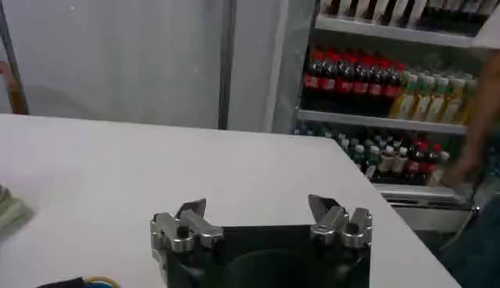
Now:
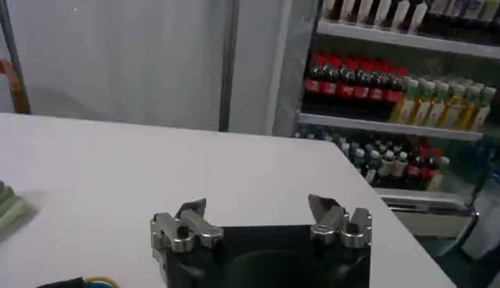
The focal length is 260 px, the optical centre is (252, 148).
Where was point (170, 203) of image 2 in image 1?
[169, 202]
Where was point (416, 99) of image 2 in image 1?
[416, 93]
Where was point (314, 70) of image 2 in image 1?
[313, 66]
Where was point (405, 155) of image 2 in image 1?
[404, 150]
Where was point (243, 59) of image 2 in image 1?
[241, 56]
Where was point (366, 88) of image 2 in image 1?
[366, 84]
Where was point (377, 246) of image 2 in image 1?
[378, 242]
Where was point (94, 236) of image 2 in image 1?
[93, 237]
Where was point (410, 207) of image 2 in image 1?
[410, 202]
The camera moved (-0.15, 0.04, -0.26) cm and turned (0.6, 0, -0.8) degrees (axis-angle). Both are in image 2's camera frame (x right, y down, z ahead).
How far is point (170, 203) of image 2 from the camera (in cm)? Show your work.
Same point in image 1: (169, 202)
Lens distortion: small
Corrected for the turn = (169, 202) rotated by (-0.6, 0, 0.8) degrees = (168, 204)
Parallax in x = 168 - 170 = -2 px, too small to triangulate
Estimated depth ~ 39.5 cm
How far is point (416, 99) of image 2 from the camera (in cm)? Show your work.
Same point in image 1: (416, 93)
Lens distortion: small
Corrected for the turn = (416, 93) rotated by (-0.6, 0, 0.8) degrees = (416, 98)
Parallax in y = 98 - 99 = -1 px, too small to triangulate
Estimated depth ~ 110.8 cm
